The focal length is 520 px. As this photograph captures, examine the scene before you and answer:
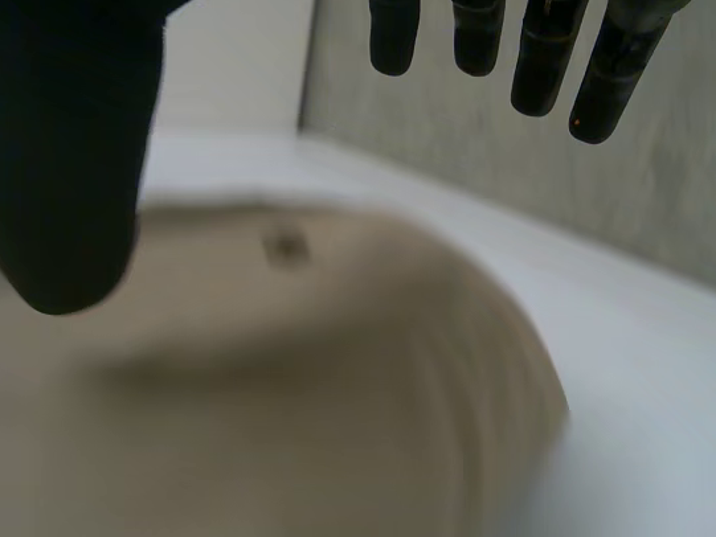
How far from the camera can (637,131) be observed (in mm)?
547

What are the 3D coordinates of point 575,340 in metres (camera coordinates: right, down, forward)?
(0.180, 0.060, 0.428)

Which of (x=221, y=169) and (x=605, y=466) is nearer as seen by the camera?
(x=605, y=466)

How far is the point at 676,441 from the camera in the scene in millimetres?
325

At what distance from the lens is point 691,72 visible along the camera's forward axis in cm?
50.2

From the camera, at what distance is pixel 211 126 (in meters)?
0.842

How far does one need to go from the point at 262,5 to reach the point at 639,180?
23.70 inches

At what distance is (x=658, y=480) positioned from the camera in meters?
0.296

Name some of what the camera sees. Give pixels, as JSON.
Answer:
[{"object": "shorts", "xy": [287, 435]}]

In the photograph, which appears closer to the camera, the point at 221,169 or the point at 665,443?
the point at 665,443

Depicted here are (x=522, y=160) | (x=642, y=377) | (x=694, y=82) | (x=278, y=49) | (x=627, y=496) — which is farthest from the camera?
(x=278, y=49)

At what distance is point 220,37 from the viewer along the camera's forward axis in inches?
30.84

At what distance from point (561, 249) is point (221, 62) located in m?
0.575

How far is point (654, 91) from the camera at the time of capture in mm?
528

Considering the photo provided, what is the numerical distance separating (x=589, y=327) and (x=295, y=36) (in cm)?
66.6

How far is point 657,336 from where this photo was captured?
17.35 inches

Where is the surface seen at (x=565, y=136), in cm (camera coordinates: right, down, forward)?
(24.5, -15.5, 60.2)

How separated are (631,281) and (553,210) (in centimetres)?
13.7
